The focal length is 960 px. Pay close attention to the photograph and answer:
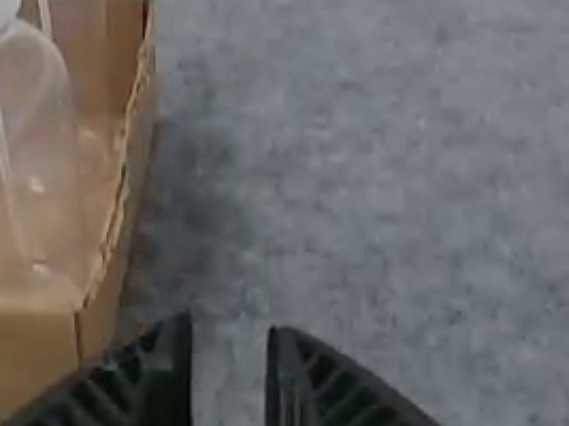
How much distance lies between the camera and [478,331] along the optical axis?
26.8 cm

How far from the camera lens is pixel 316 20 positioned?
38.0 centimetres

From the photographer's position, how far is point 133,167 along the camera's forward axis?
27.8 centimetres

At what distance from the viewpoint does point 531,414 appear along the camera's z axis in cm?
24.9

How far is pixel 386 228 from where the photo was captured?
0.971ft

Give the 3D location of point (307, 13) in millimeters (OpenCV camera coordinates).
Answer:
(9, -80, 382)

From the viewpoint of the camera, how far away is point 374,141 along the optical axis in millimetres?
325

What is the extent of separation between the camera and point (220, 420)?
0.245 m

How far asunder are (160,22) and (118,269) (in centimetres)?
15.2

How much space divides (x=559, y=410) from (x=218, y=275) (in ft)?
0.327

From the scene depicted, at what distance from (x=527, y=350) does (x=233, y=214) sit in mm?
96

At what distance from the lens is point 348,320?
0.882 feet

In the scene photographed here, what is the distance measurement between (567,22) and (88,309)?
9.95 inches

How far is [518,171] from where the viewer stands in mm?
317

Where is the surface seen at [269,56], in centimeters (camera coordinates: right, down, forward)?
(-0.6, -5.9, 36.0)

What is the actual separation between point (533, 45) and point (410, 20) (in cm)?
4.9

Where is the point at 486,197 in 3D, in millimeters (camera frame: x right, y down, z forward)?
(65, -5, 307)
